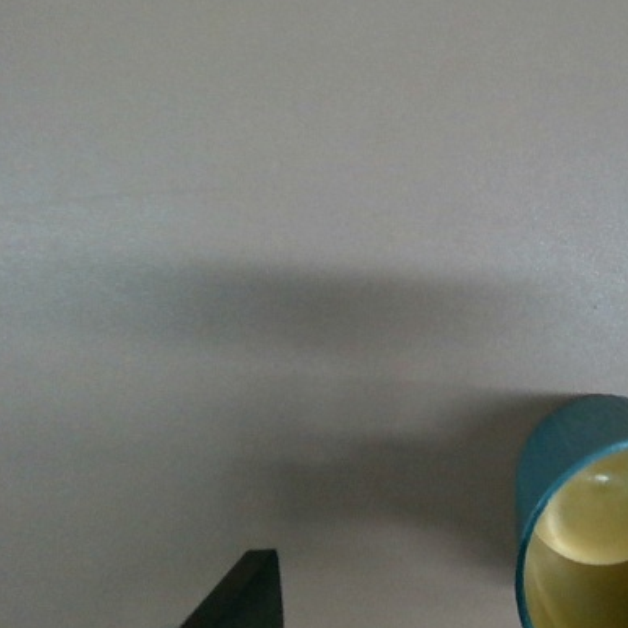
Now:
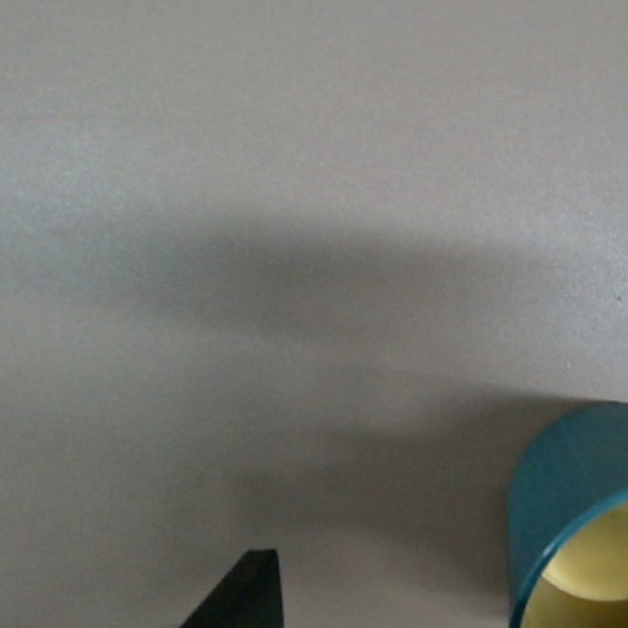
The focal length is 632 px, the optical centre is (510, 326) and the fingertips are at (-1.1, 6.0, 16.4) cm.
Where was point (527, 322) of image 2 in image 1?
[519, 333]
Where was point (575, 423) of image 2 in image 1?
[565, 415]
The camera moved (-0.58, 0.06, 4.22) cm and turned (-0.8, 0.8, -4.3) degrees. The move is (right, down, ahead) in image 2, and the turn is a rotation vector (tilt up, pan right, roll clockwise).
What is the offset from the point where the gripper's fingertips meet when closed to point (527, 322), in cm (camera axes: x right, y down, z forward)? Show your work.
Match in image 1: (519, 333)
Lens distortion: small
With the camera's turn undone = (519, 333) rotated by (0.8, -0.8, 4.3) degrees = (510, 325)
Shift in x = 510 - 527 = -17 px
Pixels from centre = 510 - 510 = 0 px
Depth = (focal length * move right - pixels from centre * move ahead) / shift = (632 * (-0.58) - 0 * 4.22) / (-17) = (-366.56 - 0) / (-17) = -366.56 / (-17) = 21.6 cm
Right of the camera = (x - centre x) * depth / focal length = (527 - 510) * 21.6 / 632 = 0.6 cm
Down from the camera = (y - centre y) * depth / focal length = (322 - 326) * 21.6 / 632 = -0.1 cm
From the fingertips = (right, down, depth) - fingertips = (0.6, -0.1, 21.6) - (-1.1, 6.0, 16.4) = (1.7, -6.1, 5.2) cm
Is that point where the fingertips would close? no
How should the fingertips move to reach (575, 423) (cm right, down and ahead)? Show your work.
Match in image 1: (565, 415)
Lens distortion: small
With the camera's turn undone = (565, 415) rotated by (0.8, -0.8, 4.3) degrees = (550, 409)
Shift in x = 550 - 575 = -25 px
Pixels from centre = 550 - 510 = 40 px
Depth = (focal length * move right - pixels from centre * move ahead) / shift = (632 * (-0.58) - 40 * 4.22) / (-25) = (-366.56 - 168.8) / (-25) = -535.36 / (-25) = 21.4 cm
Right of the camera = (x - centre x) * depth / focal length = (575 - 510) * 21.4 / 632 = 2.2 cm
Down from the camera = (y - centre y) * depth / focal length = (423 - 326) * 21.4 / 632 = 3.3 cm
From the fingertips = (right, down, depth) - fingertips = (2.2, 3.3, 21.4) - (-1.1, 6.0, 16.4) = (3.3, -2.7, 5.0) cm
Is that point where the fingertips would close? no
